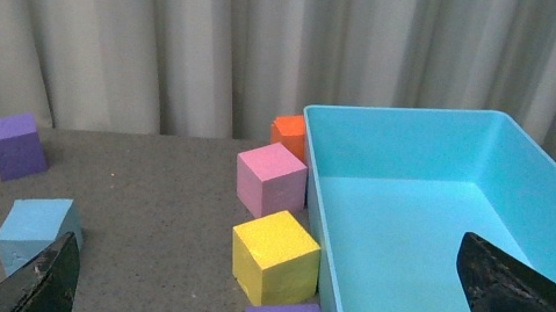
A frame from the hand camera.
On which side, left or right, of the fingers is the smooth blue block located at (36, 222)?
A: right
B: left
B
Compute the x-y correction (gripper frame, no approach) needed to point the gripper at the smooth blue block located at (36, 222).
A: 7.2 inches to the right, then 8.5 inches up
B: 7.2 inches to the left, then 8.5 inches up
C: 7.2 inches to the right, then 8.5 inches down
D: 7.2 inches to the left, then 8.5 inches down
D
